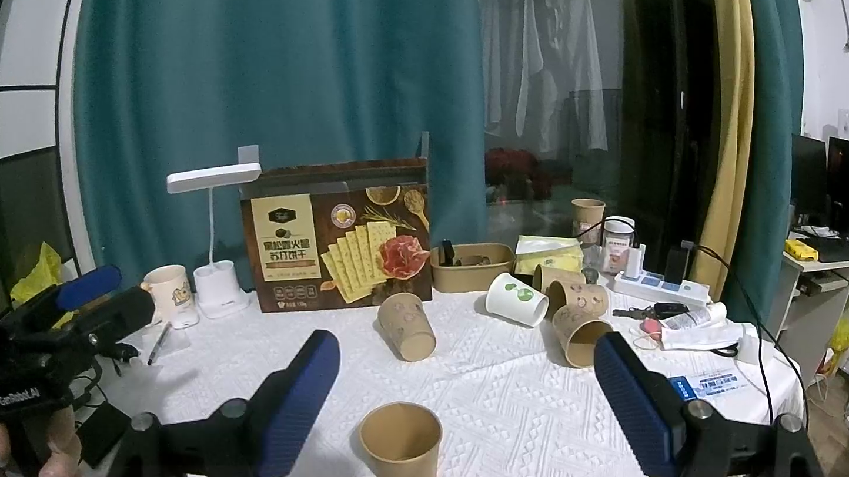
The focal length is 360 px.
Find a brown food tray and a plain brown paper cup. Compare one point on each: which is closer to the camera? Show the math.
Brown food tray: pixel (473, 272), depth ≈ 69.2 cm
Plain brown paper cup: pixel (401, 449), depth ≈ 31.3 cm
Comparison: 31.3 < 69.2
Closer to the camera: plain brown paper cup
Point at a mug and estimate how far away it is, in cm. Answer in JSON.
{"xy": [168, 291], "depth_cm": 51.4}
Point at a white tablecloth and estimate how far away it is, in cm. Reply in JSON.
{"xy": [518, 405], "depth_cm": 40.7}
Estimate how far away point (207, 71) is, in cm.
53.1
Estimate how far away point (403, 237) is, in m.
0.63
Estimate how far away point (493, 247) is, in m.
0.80
